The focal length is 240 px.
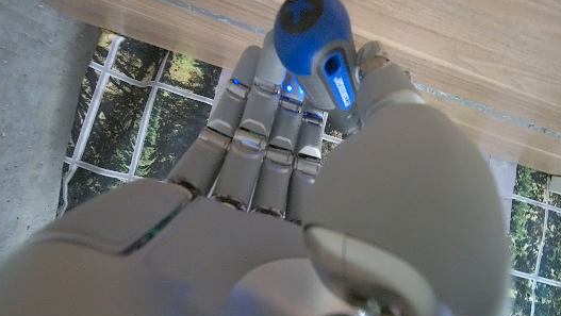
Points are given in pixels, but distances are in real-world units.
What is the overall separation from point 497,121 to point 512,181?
428 mm

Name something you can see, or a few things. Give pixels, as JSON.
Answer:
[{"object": "blue handle", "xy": [319, 47]}]

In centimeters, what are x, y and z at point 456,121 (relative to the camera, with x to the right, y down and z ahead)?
(34.5, -6.6, 43.2)

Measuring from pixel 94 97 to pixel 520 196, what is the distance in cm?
113.7

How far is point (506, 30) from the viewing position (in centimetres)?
17.7

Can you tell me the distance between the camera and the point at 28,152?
21.51 inches

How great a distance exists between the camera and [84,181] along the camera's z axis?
556 millimetres

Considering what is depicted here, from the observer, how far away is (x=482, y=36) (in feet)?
0.631

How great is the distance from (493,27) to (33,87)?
2.460 feet

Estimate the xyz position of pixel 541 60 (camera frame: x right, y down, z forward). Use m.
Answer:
(0.240, -0.083, 0.195)

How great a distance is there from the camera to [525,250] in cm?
63.0

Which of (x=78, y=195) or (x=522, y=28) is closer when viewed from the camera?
(x=522, y=28)

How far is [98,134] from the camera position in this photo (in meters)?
0.567

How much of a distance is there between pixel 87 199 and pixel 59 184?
0.265 ft

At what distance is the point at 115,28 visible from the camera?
513 mm

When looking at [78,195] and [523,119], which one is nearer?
[523,119]

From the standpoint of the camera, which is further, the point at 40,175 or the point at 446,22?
the point at 40,175

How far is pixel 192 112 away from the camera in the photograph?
1.860 ft
